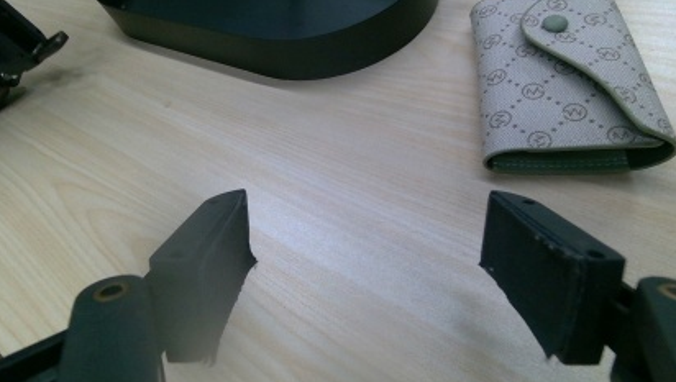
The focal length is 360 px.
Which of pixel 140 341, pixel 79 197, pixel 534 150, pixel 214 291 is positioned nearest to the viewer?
pixel 140 341

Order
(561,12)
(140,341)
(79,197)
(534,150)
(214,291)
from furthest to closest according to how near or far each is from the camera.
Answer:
(79,197) > (561,12) > (534,150) > (214,291) > (140,341)

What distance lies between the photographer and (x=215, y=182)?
0.620 feet

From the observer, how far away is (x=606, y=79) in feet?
0.450

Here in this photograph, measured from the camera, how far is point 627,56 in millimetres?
144

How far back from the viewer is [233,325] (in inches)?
5.79

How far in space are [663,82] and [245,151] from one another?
0.205 meters

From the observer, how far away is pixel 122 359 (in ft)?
0.156

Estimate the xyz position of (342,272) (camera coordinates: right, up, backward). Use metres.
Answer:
(0.002, -0.034, -0.150)

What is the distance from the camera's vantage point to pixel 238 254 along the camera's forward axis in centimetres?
8.9

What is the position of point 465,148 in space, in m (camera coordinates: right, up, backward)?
(0.060, 0.020, -0.168)

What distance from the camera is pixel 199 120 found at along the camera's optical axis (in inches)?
8.57

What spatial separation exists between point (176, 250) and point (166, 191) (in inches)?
5.55

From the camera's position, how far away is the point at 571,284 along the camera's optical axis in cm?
6.7

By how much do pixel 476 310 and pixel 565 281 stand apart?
0.069m

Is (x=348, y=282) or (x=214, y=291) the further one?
(x=348, y=282)

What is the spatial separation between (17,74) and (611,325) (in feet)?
1.168

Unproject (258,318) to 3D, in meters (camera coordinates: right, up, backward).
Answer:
(-0.033, -0.053, -0.147)

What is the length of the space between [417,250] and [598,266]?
3.34 inches

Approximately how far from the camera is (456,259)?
0.142 m

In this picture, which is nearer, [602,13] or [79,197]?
[602,13]

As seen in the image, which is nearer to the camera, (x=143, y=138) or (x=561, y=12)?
(x=561, y=12)

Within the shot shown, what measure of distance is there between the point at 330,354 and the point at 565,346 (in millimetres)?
85
